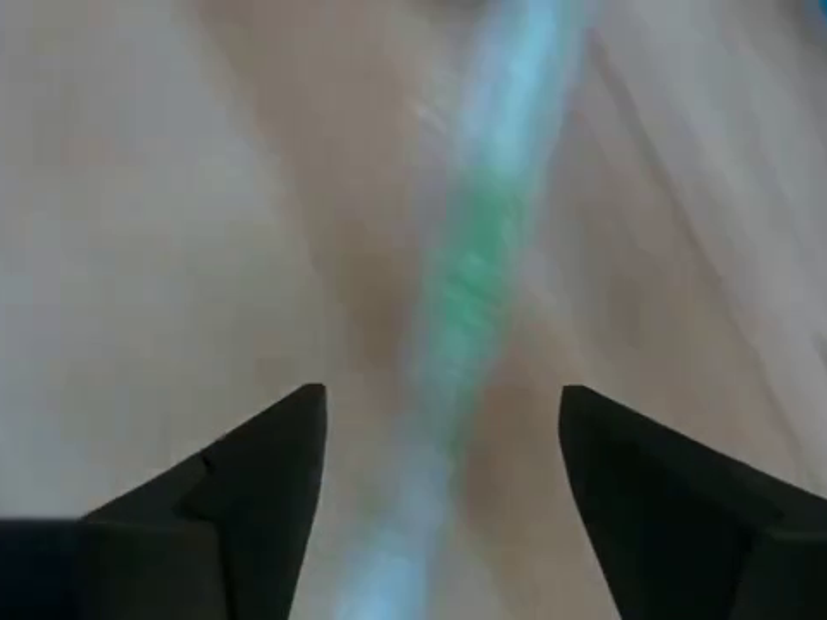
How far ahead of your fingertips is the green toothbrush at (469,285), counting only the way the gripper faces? 2.5 cm
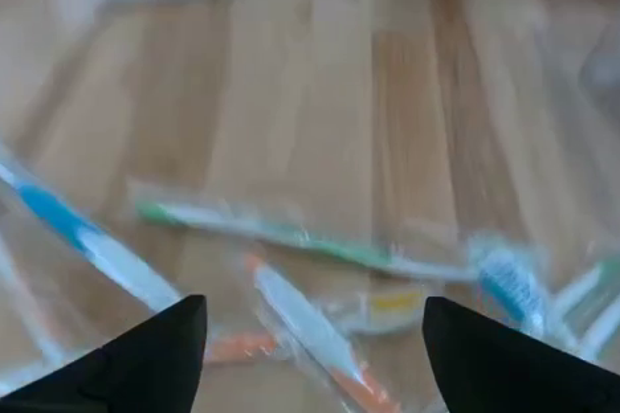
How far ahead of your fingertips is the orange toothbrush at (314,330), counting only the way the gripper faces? 6.0 cm
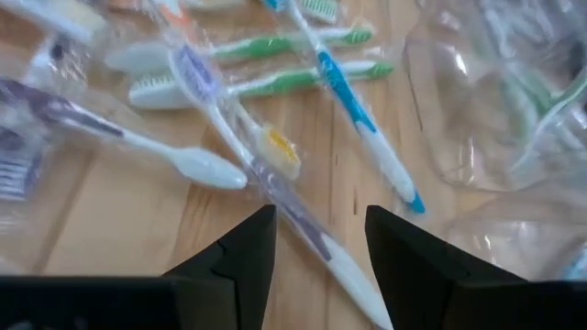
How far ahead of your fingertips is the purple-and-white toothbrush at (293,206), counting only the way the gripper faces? 4.5 cm
